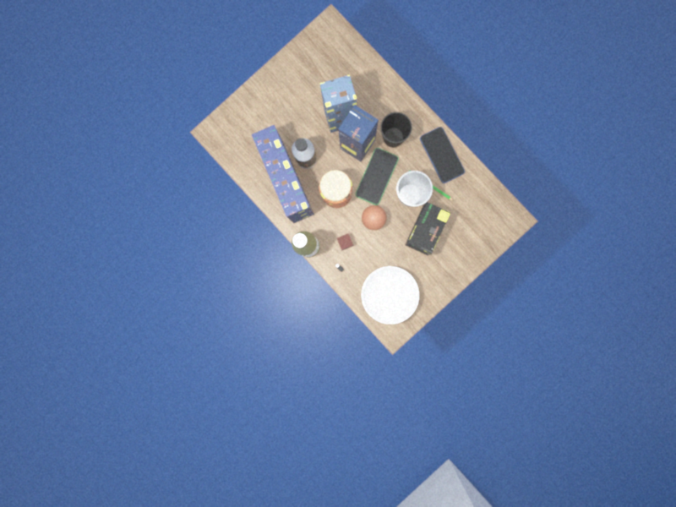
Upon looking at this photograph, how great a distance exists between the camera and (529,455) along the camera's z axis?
196.1 cm

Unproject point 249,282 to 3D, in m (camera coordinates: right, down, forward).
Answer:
(-0.366, 0.121, 2.027)

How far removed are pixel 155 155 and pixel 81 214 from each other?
1.296 ft

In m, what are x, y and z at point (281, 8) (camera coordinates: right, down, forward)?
(-0.238, -1.042, 2.077)

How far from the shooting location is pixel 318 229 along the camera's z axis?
1331 millimetres

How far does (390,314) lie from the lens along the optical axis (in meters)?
1.301

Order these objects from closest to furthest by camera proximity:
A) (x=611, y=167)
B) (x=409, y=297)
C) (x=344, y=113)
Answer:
(x=344, y=113) → (x=409, y=297) → (x=611, y=167)

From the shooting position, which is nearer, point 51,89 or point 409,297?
point 409,297

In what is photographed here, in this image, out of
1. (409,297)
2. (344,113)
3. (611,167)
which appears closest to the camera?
(344,113)

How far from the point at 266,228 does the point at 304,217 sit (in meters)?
0.755

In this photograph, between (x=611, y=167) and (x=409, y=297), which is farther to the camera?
(x=611, y=167)

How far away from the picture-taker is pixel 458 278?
1313 mm

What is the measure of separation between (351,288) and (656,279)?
1.415m

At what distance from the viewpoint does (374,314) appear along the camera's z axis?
1288 millimetres

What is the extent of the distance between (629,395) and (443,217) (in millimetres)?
1323

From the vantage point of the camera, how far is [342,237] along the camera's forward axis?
129.3 centimetres

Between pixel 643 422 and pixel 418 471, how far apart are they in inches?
36.11

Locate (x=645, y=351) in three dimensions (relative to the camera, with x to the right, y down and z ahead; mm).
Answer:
(1234, 395, 1966)

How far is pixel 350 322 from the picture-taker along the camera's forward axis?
2.007m

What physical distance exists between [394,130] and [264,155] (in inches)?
14.71

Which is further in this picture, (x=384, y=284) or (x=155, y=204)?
(x=155, y=204)

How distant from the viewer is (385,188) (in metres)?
1.323

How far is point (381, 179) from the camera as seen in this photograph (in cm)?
132.3
